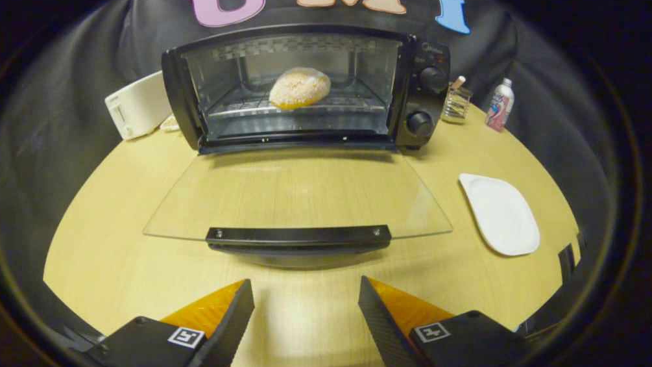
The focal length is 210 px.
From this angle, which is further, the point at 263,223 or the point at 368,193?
the point at 368,193

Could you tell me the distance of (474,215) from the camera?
0.213 metres

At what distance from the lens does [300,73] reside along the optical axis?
206 millimetres

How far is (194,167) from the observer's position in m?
0.266

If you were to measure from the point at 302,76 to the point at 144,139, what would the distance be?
407 mm

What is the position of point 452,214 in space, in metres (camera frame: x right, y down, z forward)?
(0.149, 0.038, 0.215)

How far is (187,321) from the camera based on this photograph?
6.4 cm

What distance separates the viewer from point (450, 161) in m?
0.294

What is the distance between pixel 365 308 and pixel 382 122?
0.243 meters

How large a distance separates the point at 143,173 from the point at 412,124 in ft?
1.366

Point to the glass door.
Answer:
(298, 201)

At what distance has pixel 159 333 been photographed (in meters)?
0.043

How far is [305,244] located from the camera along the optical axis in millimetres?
143

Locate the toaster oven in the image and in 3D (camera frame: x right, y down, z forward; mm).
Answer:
[302, 89], at (-22, -114, 202)

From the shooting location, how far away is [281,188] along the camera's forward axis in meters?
0.237

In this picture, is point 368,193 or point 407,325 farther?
point 368,193

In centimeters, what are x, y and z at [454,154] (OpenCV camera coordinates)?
(21.7, -6.0, 31.0)

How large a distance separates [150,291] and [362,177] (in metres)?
0.280
